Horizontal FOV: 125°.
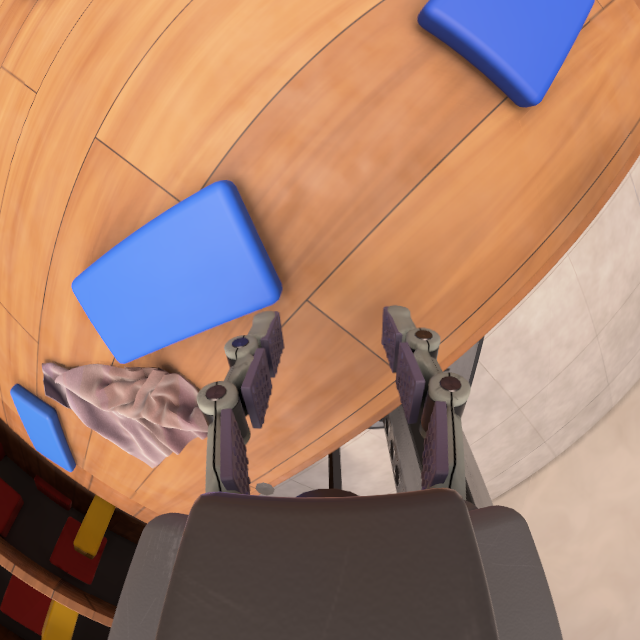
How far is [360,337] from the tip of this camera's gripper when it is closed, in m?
0.10

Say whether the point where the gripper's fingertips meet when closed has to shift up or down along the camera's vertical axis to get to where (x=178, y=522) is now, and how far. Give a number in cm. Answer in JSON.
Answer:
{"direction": "down", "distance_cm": 2.6}

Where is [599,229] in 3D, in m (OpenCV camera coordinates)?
(1.206, -0.391, 0.818)

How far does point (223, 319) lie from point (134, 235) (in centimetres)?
8.8

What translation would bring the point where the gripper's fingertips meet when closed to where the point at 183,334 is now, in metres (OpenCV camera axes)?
(-0.108, -0.001, 0.064)

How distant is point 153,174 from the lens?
0.559ft

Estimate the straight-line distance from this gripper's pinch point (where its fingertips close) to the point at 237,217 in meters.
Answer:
0.10

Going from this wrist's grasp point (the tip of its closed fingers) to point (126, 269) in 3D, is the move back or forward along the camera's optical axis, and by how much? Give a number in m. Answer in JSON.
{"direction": "forward", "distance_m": 0.038}

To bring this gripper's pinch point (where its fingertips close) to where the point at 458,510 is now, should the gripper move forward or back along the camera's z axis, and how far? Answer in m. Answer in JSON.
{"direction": "back", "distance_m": 0.116}

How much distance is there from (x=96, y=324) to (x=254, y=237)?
0.525 feet

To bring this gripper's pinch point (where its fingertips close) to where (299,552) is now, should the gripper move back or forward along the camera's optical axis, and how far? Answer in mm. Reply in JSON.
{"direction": "back", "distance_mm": 118}

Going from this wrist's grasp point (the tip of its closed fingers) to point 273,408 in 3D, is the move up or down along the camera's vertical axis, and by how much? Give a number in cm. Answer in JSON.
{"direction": "down", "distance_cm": 7.3}

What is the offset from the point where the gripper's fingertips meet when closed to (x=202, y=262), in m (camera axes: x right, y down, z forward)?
(-0.082, -0.049, 0.037)

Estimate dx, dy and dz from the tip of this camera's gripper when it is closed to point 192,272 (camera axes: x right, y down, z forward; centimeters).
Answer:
(-9.0, -4.3, 4.1)

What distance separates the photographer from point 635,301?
3.172ft

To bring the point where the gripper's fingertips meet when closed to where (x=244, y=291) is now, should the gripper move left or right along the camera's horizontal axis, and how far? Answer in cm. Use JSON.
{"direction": "left", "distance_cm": 5.5}

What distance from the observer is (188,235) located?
168 millimetres

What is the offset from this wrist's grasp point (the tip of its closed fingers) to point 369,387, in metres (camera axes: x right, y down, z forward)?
(0.039, 0.049, 0.118)

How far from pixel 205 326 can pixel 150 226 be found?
81mm

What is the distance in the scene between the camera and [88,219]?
182mm
